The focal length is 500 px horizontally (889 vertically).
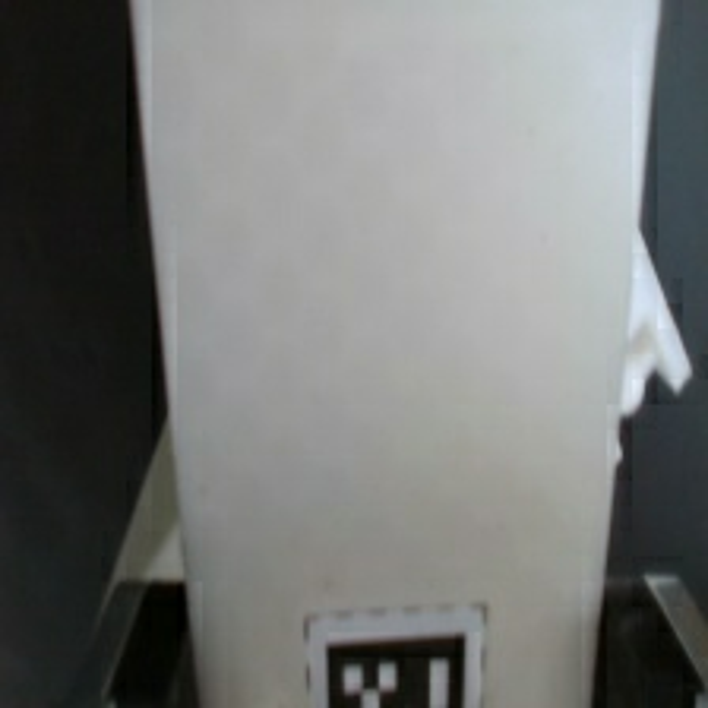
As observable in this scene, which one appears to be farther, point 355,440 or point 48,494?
point 48,494

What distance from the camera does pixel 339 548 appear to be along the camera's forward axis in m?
0.068

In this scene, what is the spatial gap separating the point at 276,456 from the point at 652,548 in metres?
0.283

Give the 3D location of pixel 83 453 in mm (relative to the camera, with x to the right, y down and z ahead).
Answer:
(-129, 28, 235)

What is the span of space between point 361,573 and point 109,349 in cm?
19.6

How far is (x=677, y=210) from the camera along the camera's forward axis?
0.804 ft

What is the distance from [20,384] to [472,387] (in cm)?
23.2

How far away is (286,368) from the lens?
2.49 inches

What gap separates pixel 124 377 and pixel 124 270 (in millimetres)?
29

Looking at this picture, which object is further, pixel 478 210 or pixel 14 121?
pixel 14 121

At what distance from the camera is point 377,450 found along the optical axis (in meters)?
0.066

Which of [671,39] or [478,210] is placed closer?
[478,210]

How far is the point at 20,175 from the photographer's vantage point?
209mm

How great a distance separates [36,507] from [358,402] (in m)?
0.233

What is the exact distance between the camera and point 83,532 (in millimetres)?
242

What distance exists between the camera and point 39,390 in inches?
8.93

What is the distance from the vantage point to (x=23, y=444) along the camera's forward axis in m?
0.230

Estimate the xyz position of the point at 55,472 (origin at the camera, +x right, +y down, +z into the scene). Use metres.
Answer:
(-0.142, 0.033, 0.235)

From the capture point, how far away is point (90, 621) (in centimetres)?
25.0

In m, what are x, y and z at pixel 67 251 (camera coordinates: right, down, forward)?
(-0.126, -0.024, 0.217)

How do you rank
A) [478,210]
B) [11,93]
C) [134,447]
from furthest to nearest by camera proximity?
[134,447]
[11,93]
[478,210]

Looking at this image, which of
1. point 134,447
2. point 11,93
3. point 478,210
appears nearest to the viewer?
point 478,210

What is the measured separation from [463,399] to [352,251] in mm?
18
